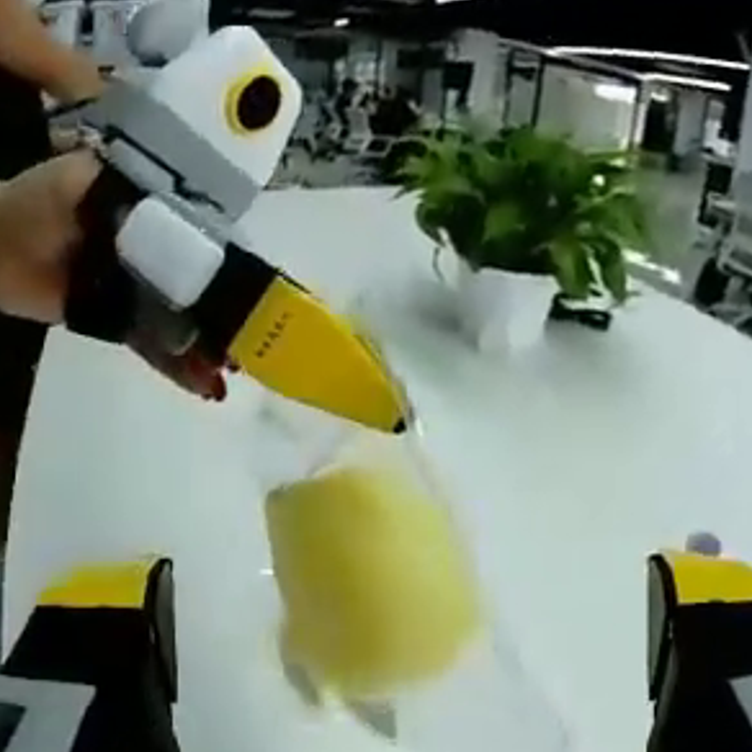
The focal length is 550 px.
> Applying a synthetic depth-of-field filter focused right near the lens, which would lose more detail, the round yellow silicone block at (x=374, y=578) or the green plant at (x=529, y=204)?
The green plant.
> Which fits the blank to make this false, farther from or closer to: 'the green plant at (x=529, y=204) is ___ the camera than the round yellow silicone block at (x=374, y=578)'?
Closer to.
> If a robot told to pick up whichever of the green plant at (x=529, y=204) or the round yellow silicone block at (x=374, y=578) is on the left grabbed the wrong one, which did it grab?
The green plant.
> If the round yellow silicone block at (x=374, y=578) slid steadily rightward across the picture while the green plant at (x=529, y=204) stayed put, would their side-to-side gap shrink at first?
Yes.
